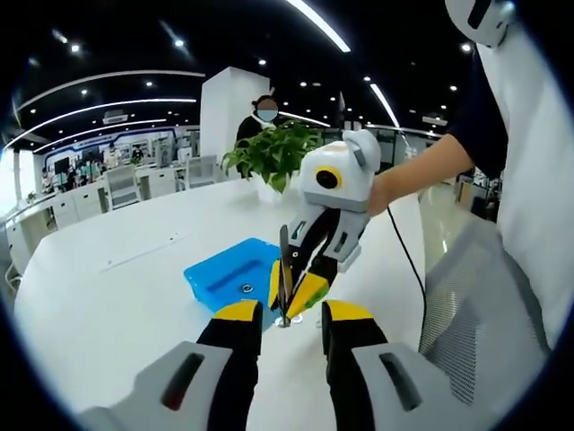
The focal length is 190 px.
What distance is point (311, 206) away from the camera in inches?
8.83

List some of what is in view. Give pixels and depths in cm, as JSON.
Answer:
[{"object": "tweezers", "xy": [284, 270], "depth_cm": 16.1}, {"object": "container", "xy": [229, 274], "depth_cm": 33.3}]

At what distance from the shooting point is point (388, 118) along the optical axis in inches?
185.73

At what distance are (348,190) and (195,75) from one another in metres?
4.399

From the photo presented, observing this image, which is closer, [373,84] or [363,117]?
[373,84]

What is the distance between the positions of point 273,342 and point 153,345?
0.172 metres

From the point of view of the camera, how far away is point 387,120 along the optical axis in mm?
4784

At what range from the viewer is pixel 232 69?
2598 millimetres

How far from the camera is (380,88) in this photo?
3.360 meters

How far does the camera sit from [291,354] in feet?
0.629

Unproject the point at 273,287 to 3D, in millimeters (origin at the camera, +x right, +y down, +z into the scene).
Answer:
(-16, 68, 171)

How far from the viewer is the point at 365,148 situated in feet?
0.567

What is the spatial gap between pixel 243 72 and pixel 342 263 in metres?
3.937

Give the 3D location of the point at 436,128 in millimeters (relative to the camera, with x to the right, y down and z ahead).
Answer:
(4525, -2706, 4130)

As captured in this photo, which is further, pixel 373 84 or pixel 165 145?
pixel 373 84

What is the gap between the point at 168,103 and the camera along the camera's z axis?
3.740m

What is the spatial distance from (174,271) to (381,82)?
15.566 feet

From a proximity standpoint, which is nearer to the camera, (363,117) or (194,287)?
(194,287)
